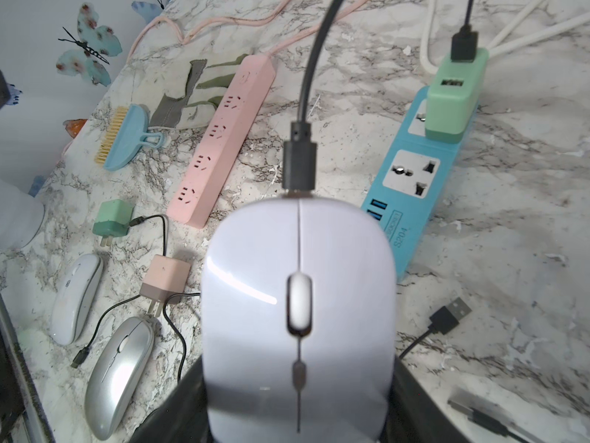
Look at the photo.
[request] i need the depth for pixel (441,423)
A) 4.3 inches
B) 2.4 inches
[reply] B)
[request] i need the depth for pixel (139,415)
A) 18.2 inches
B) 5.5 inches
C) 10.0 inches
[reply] C)
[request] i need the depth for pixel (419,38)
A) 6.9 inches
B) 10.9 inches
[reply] B)
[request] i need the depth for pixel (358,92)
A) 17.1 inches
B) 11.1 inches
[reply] B)
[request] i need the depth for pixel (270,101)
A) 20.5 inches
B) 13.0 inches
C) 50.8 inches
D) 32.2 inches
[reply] B)
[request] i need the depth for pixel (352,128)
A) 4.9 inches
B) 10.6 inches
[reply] B)
